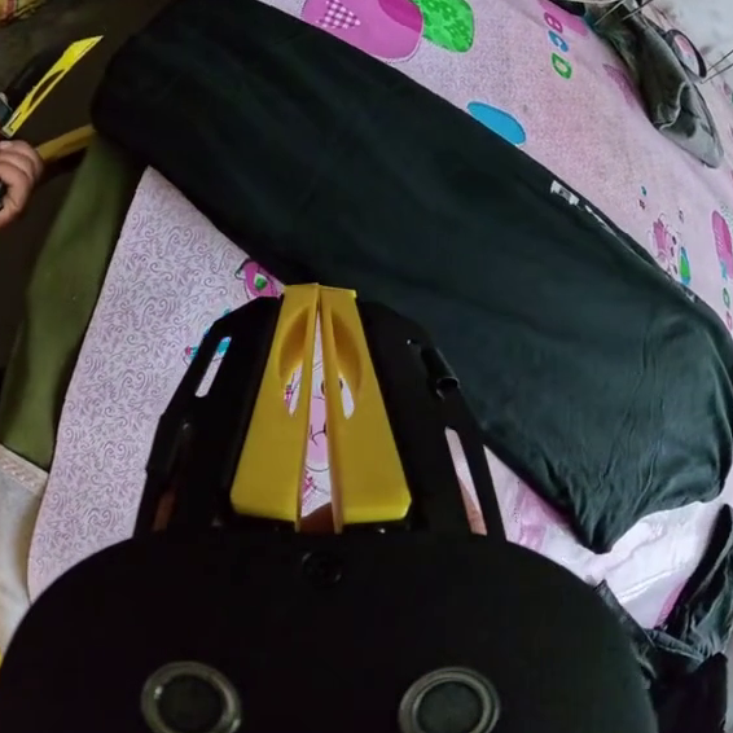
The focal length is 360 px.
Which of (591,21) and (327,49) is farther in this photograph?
(591,21)

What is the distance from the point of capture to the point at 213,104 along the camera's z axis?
19.3 centimetres

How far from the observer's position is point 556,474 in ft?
0.930

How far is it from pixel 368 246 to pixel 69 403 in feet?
0.743

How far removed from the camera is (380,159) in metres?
0.238

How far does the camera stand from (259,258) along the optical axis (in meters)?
0.222

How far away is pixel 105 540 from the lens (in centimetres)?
19.4

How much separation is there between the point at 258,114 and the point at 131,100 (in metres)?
0.100

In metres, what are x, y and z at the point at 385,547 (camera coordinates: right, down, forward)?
(0.004, 0.029, 0.055)

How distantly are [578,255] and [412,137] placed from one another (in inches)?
7.38

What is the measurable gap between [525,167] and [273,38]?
248 millimetres

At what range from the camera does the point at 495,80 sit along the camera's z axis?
0.297 meters

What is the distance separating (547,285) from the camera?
0.930 feet

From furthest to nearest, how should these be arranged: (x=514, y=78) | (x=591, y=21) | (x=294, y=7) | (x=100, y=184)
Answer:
(x=591, y=21), (x=514, y=78), (x=294, y=7), (x=100, y=184)

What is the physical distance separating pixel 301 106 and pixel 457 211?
0.472 ft

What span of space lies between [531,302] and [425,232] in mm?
105

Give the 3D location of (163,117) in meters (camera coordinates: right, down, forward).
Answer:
(-0.140, -0.169, 0.185)

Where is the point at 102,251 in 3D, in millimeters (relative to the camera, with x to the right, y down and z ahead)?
(-173, -69, 190)

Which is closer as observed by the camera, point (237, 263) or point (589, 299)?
point (237, 263)

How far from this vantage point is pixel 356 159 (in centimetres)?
23.1

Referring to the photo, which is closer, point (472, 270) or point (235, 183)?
point (235, 183)

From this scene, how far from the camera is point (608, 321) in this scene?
0.300 m

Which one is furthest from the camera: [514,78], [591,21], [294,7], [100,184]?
[591,21]
